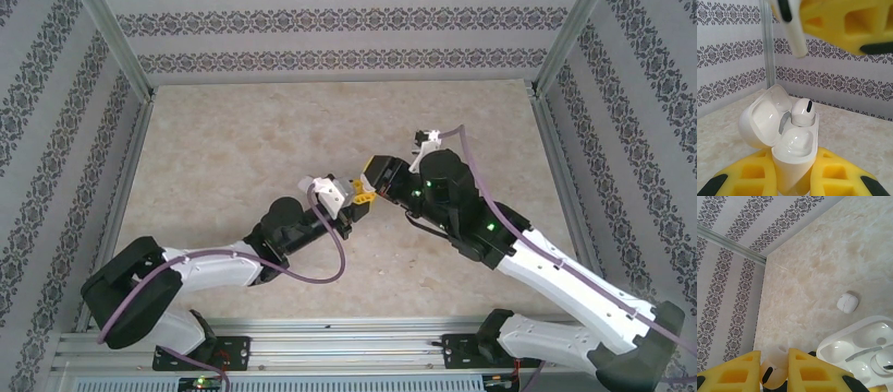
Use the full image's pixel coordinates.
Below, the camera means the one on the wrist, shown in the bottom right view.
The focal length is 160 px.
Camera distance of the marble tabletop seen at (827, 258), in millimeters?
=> Looks like 514 mm.
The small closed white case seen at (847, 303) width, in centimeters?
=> I'd estimate 4.4 cm.
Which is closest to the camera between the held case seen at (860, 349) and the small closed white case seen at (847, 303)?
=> The closer one is the held case.
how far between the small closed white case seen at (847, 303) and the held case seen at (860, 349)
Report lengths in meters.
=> I get 0.297 m.
